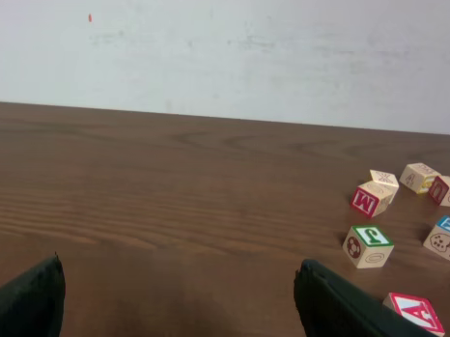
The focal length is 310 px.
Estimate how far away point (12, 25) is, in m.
0.55
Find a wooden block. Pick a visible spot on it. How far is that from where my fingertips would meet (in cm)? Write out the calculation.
Where the fingertips would meet: at (177, 274), depth ≈ 9.5 cm
Wooden block: at (368, 245), depth ≈ 29.4 cm
Forward = object depth - fingertip depth = 29.4 - 9.5 = 19.9 cm
Right of the fingertips ≈ 17.8 cm
Down from the fingertips ≈ 4.4 cm
Distance = √(forward² + right² + down²) = √(19.9² + 17.8² + 4.4²) = 27.1 cm
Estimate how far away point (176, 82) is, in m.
0.58
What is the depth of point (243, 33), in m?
0.53
